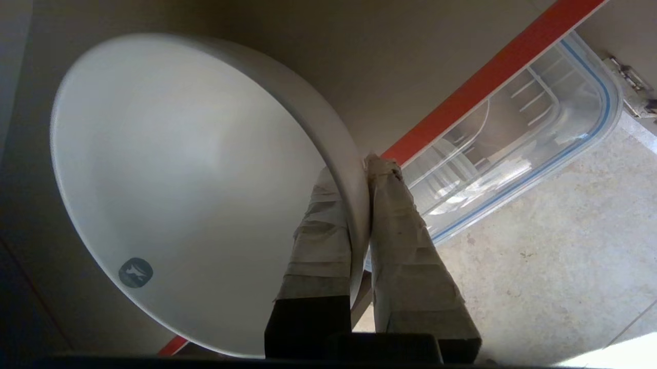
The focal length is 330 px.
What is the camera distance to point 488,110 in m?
0.30

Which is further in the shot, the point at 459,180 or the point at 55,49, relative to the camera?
the point at 459,180

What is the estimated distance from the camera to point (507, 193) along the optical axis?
301 mm

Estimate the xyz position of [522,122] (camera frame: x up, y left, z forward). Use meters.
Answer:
(0.055, -0.167, 0.287)

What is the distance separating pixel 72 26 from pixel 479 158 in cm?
33.0

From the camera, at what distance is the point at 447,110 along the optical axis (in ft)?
0.42

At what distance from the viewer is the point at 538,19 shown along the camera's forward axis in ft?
0.35

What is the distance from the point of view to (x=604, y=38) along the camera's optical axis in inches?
13.12

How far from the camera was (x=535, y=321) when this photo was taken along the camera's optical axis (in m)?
0.60

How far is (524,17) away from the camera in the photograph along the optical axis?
0.11m

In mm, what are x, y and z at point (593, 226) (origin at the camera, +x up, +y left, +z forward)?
(-65, -413, 515)

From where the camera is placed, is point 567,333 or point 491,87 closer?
point 491,87

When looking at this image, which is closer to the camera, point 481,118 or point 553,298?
point 481,118

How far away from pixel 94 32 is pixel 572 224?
0.65 m

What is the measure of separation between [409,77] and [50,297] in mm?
443

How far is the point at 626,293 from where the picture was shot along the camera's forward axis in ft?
1.71

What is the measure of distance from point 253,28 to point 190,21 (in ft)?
0.13

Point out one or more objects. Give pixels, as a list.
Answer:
- dish wall [179, 178]
